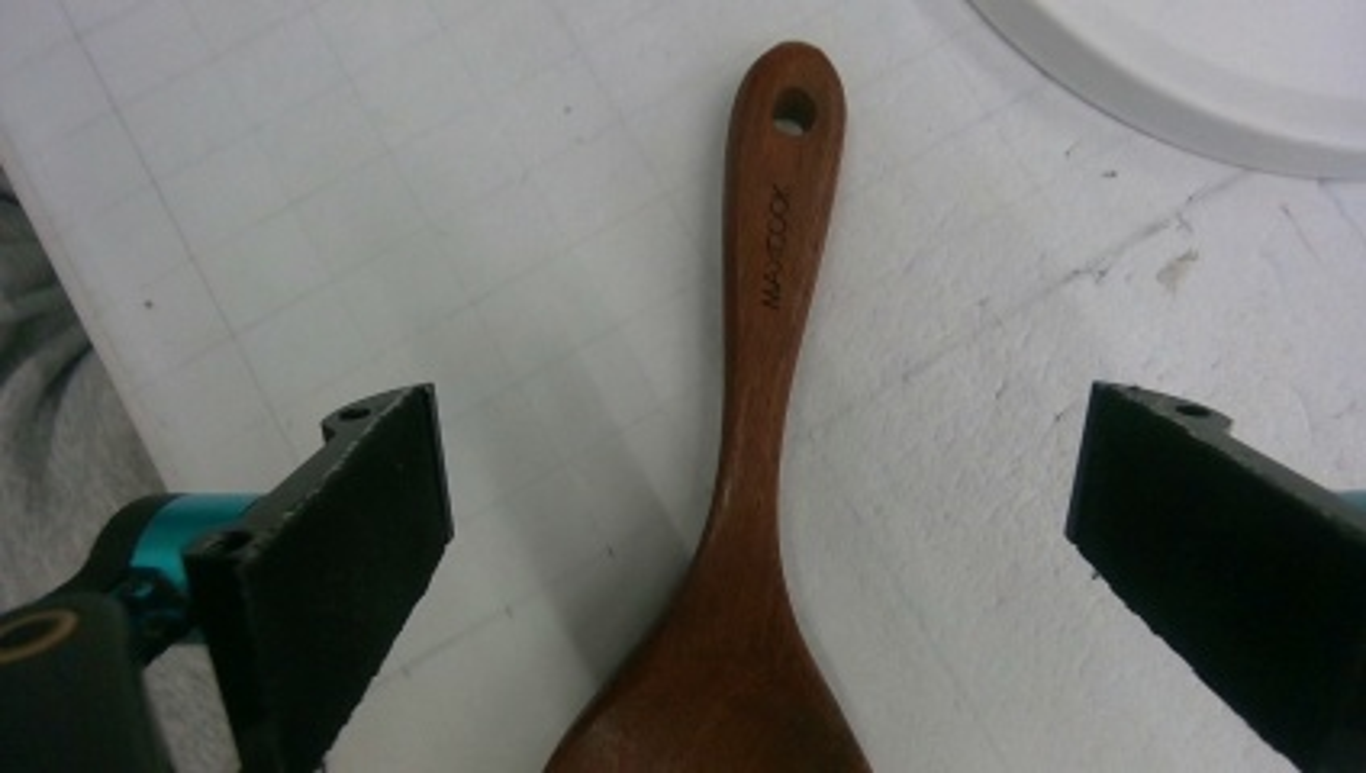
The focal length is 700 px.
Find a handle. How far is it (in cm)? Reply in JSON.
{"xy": [784, 146], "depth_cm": 13.9}
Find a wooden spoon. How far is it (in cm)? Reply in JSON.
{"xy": [720, 700], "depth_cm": 12.8}
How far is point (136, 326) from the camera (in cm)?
14.8
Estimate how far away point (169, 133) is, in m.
0.152
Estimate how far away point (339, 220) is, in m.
0.150
